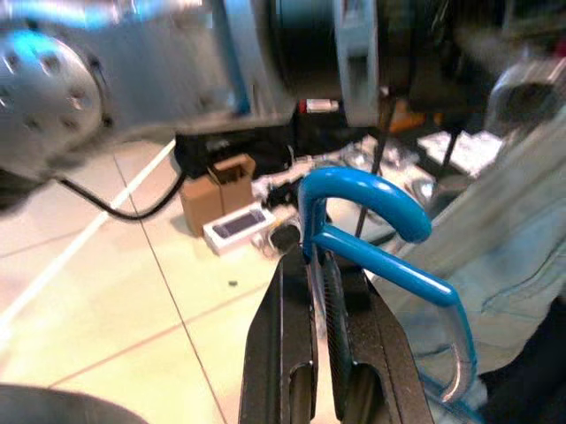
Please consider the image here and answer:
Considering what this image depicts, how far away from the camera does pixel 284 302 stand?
77 mm

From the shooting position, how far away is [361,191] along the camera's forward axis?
7.1 centimetres

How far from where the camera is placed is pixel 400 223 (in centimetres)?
6.8

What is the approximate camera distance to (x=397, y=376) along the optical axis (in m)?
0.06

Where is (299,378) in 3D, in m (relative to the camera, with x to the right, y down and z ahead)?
(0.003, 0.032, 0.066)

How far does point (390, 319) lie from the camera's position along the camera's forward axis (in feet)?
0.24

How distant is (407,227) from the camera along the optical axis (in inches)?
2.64

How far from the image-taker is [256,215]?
1.13m

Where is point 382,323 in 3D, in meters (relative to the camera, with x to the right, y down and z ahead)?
(0.020, 0.023, 0.072)

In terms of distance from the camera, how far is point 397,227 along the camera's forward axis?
0.07m
